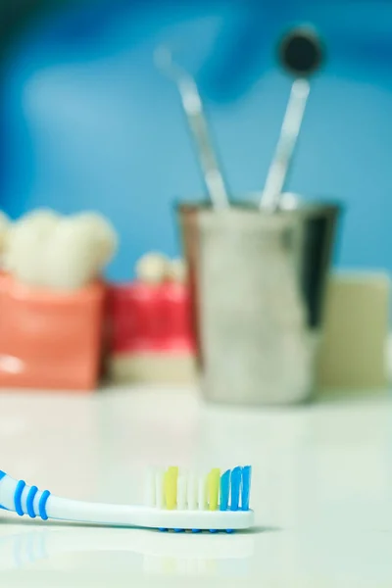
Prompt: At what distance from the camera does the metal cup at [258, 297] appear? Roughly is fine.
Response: 60 centimeters.

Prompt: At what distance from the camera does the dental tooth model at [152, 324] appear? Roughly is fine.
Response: 65 centimeters.

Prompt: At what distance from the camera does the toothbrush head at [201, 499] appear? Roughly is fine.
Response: 46 centimeters.

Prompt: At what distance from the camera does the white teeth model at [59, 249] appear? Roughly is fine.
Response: 62 centimeters.

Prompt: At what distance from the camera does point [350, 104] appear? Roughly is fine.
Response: 73 centimeters.

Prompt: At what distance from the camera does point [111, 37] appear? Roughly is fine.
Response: 73 centimeters.

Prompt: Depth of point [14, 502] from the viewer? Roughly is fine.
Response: 46 centimeters.

